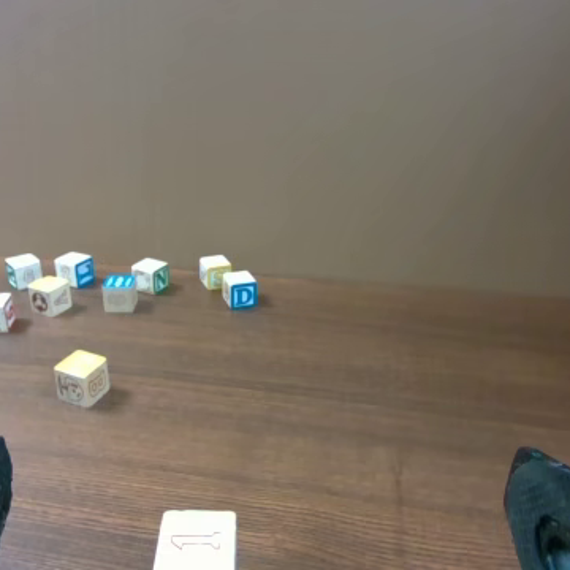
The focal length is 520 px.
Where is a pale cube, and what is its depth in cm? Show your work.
Pixel: (83, 369)
Endpoints: (78, 350), (85, 405)
Size in pixels = sqrt((85 - 78)^2 + (405 - 350)^2) = 55 px
Real size ≈ 4.4 cm
Distance = focal length * real size / size in pixels = 520 * 4.4 / 55 = 41.6 cm
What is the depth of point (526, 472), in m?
0.088
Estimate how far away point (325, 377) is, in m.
0.446
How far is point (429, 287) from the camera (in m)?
0.620
